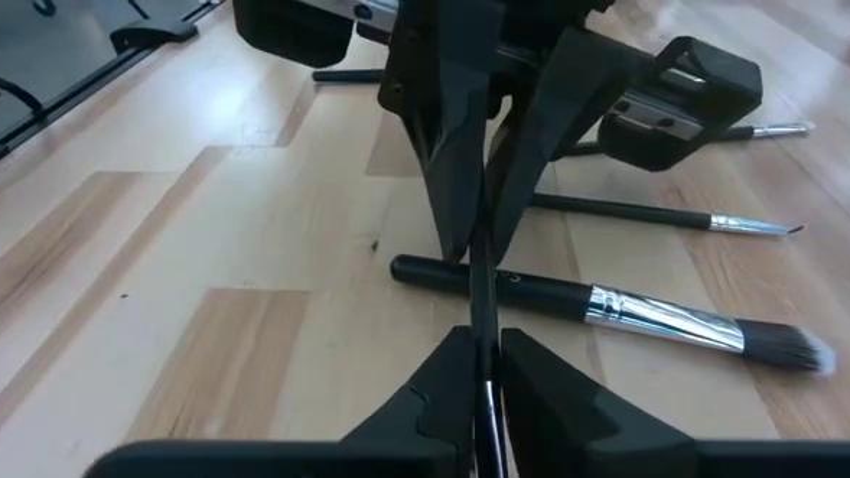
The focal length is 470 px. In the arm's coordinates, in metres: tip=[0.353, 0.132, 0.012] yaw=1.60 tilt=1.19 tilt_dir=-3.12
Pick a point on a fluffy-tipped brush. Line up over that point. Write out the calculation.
Fluffy-tipped brush: at (781, 345)
Spot straight below the gripper: (477, 409)
Offset right in the image ≈ 0.090 m
Offset up in the image ≈ 0.016 m
Image right, in the arm's axes = (cos(yaw), sin(yaw)) = (cos(1.60), sin(1.60)) = (-0.029, 1.000)
Image up, in the arm's axes = (-sin(yaw), cos(yaw)) = (-1.000, -0.029)
Move = offset right · image right + offset up · image up = 0.090 · (-0.029, 1.000) + 0.016 · (-1.000, -0.029) = (-0.019, 0.090) m
Goal = tip + move = (0.353, 0.132) + (-0.019, 0.090) = (0.334, 0.222) m
Length of the move = √((-0.019)² + 0.090²) = 0.092 m
Lined up before moving (within 0.02 m)? 0.092 ≥ 0.02, so no
